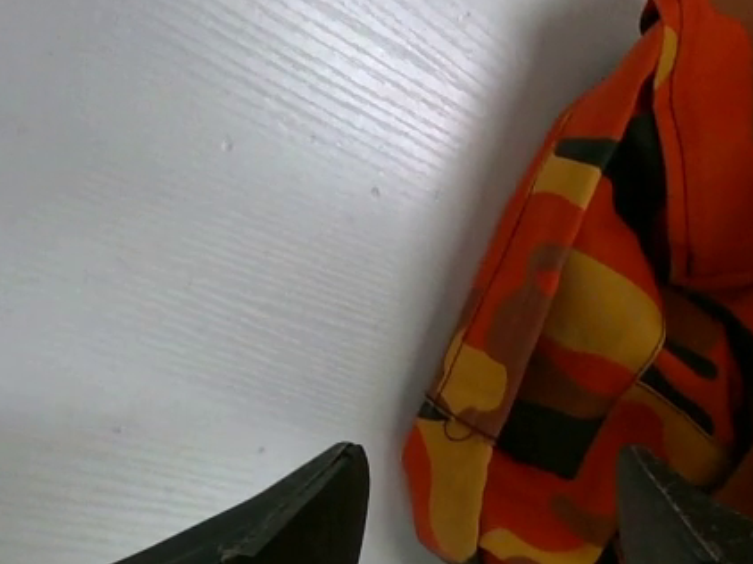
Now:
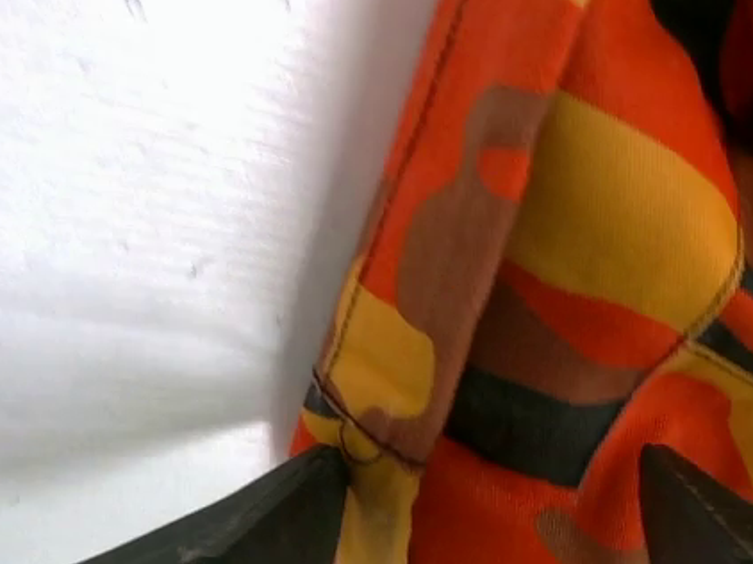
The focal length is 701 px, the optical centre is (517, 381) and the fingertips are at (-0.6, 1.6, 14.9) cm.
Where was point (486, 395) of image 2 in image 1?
[522, 413]
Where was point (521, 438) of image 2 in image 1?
[542, 441]
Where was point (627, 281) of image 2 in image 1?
[604, 345]
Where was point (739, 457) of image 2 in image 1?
[666, 453]
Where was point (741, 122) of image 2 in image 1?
[660, 267]
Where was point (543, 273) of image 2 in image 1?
[559, 341]
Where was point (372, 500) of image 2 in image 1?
[462, 462]
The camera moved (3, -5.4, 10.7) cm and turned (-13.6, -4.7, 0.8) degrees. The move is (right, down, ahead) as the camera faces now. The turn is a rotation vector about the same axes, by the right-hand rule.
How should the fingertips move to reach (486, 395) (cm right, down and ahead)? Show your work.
In image 1: (522, 413)
Lens distortion: small
Corrected for the turn = (522, 413) rotated by (13.6, 4.7, -0.8) degrees = (580, 244)
Disparity in y = 244 - 395 = -151 px
Pixels from centre = 244 - 381 = -137 px
Depth = (focal length * move down - pixels from centre * move ahead) / disparity = (701 * (-5.4) - (-137) * 10.7) / (-151) = (-3785.4 - (-1465.9)) / (-151) = -2319.5 / (-151) = 15.4 cm
Right of the camera = (x - centre x) * depth / focal length = (486 - 517) * 15.4 / 701 = -0.7 cm
Down from the camera = (y - centre y) * depth / focal length = (395 - 381) * 15.4 / 701 = 0.3 cm
Offset = (right, down, depth) - fingertips = (-0.7, 0.3, 15.4) - (-0.6, 1.6, 14.9) = (-0.1, -1.3, 0.5) cm
Between the fingers? maybe
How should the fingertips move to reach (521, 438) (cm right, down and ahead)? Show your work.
In image 1: (542, 441)
Lens distortion: small
Corrected for the turn = (542, 441) rotated by (13.6, 4.7, -0.8) degrees = (600, 273)
Disparity in y = 273 - 438 = -165 px
Pixels from centre = 273 - 381 = -108 px
Depth = (focal length * move down - pixels from centre * move ahead) / disparity = (701 * (-5.4) - (-108) * 10.7) / (-165) = (-3785.4 - (-1155.6)) / (-165) = -2629.8 / (-165) = 15.9 cm
Right of the camera = (x - centre x) * depth / focal length = (521 - 517) * 15.9 / 701 = 0.1 cm
Down from the camera = (y - centre y) * depth / focal length = (438 - 381) * 15.9 / 701 = 1.3 cm
Offset = (right, down, depth) - fingertips = (0.1, 1.3, 15.9) - (-0.6, 1.6, 14.9) = (0.7, -0.3, 1.0) cm
Between the fingers? maybe
